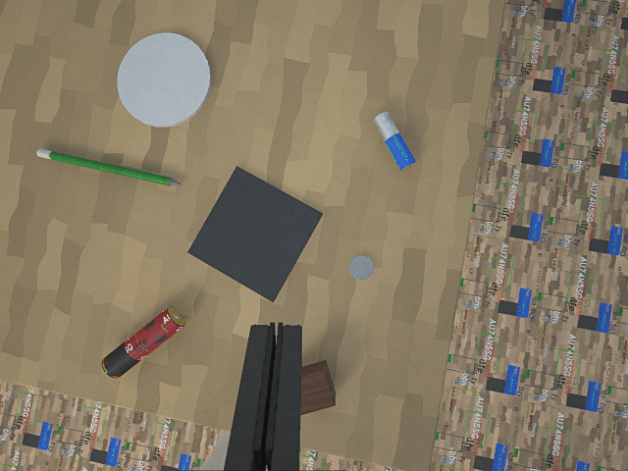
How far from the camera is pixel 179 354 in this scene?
323mm

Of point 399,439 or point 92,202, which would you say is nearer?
point 399,439

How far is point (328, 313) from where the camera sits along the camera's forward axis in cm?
31.7

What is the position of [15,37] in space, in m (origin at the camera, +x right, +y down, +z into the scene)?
(-0.281, -0.186, 0.353)

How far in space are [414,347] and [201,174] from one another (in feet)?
0.774

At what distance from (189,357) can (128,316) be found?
0.217ft

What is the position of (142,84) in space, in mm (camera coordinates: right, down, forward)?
(-154, -135, 337)

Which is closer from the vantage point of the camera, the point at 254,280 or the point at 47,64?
the point at 254,280

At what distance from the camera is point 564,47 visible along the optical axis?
1117mm

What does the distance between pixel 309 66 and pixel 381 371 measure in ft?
0.887

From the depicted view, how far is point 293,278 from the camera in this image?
321 millimetres

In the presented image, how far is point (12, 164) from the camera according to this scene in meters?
0.345

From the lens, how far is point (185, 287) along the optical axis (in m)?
0.327

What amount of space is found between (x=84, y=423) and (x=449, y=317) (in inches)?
49.86

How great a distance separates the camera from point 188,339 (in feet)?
1.062

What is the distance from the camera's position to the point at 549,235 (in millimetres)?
1086
